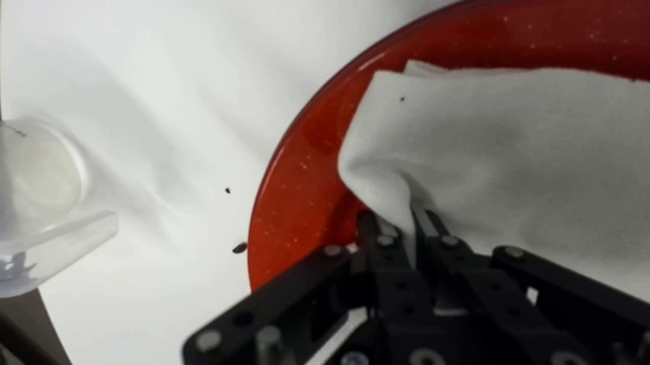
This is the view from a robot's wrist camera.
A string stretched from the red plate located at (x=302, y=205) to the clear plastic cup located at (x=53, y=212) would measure 209 mm.
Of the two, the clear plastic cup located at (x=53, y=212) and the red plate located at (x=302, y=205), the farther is the clear plastic cup.
